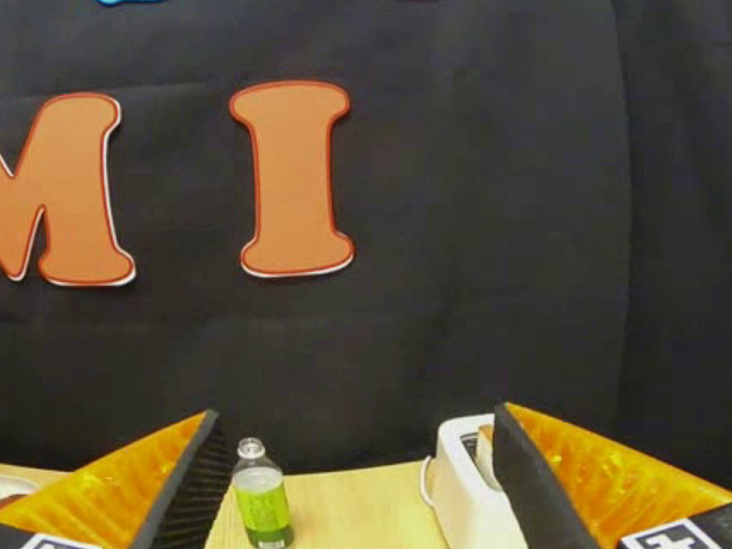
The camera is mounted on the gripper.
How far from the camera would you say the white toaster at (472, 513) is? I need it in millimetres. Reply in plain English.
The z-distance from the camera to the white toaster at (472, 513) is 504 mm.
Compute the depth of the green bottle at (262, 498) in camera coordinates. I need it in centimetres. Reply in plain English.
The estimated depth of the green bottle at (262, 498) from the camera is 56.8 cm.
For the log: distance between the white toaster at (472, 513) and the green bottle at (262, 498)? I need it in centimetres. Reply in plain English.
The Euclidean distance from the white toaster at (472, 513) to the green bottle at (262, 498) measures 22.8 cm.
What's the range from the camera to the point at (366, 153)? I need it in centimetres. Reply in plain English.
The point at (366, 153) has a depth from the camera of 74.6 cm.
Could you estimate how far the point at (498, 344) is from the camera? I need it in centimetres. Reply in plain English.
In this image, the depth of the point at (498, 344) is roughly 85.0 cm.
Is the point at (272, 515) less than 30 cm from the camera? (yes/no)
No.
